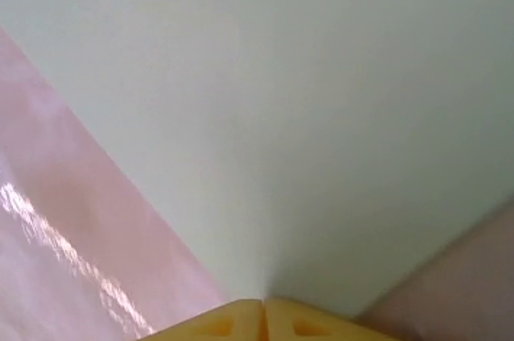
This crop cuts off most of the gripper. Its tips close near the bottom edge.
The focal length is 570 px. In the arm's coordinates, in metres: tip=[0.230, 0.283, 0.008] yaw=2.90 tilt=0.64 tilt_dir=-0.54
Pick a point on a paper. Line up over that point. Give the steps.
Paper: pixel (422, 5)
Where the gripper would land: (269, 323)
Offset right in the image ≈ 0.023 m
Offset up in the image ≈ 0.054 m
Image right, in the arm's axes = (cos(yaw), sin(yaw)) = (cos(2.90), sin(2.90)) = (-0.971, 0.239)
Image up, in the arm's axes = (-sin(yaw), cos(yaw)) = (-0.239, -0.971)
Move = offset right × image right + offset up × image up = 0.023 × (-0.971, 0.239) + 0.054 × (-0.239, -0.971) = (-0.035, -0.047) m
Goal = tip + move = (0.230, 0.283) + (-0.035, -0.047) = (0.195, 0.236) m
Distance to move = √((-0.035)² + (-0.047)²) = 0.059 m
Lined up before moving (within 0.02 m)? 0.059 ≥ 0.02, so no
